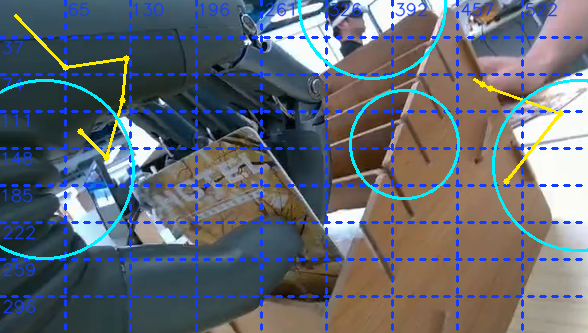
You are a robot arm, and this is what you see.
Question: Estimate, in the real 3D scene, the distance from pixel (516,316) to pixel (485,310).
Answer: About 19 mm

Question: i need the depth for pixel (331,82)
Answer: About 236 mm

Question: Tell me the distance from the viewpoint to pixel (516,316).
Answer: About 136 mm

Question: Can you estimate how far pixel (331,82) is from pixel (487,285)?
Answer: About 158 mm

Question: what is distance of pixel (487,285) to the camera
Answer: About 133 mm

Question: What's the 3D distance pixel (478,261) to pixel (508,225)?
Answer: About 33 mm

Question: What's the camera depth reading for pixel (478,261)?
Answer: About 132 mm

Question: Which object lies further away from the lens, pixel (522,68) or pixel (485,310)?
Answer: Pixel (522,68)

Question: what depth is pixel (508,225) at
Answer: About 151 mm

